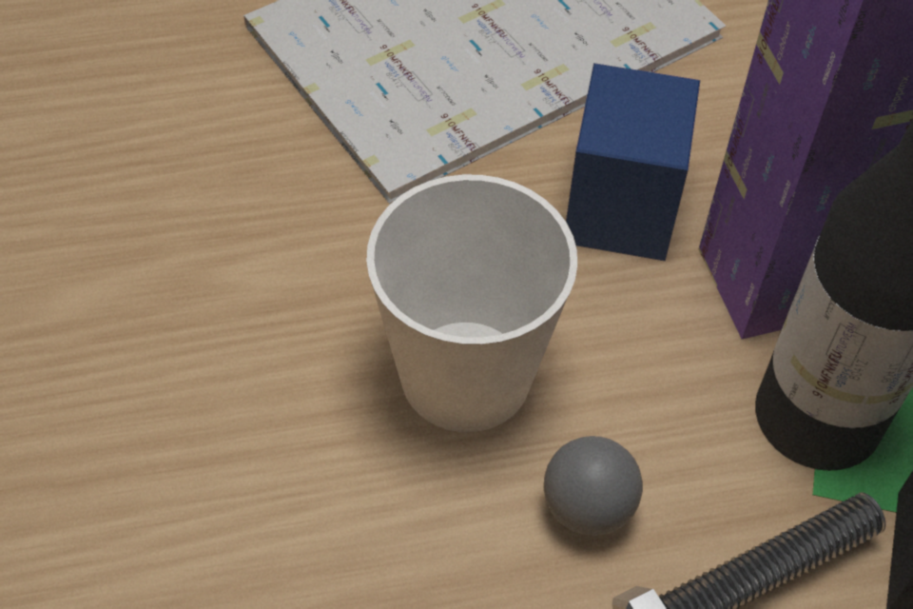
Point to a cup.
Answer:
(470, 286)

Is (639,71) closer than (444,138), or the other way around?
(639,71)

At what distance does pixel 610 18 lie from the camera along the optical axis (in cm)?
76.2

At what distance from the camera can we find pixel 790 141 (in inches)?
21.66

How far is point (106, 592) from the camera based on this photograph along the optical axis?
57.1cm

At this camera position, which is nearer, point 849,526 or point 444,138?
point 849,526

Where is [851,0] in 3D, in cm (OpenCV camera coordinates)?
(14.1, -10.8, 47.8)

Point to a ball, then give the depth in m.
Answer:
(592,485), 0.559 m

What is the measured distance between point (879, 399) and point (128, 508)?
0.327m

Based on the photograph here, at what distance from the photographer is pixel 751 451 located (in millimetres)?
616

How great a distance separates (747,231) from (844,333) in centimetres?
9.7

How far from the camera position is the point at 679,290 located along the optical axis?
0.667 metres

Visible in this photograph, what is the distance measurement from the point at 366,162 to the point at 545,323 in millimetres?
194

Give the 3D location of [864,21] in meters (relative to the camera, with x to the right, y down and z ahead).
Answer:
(0.146, -0.101, 0.480)

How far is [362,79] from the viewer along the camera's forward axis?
73.1 centimetres

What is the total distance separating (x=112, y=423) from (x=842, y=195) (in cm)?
33.7

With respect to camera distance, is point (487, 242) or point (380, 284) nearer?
point (380, 284)

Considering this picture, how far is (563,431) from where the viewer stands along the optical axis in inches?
24.41

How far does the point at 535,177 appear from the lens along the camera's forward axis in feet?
2.319
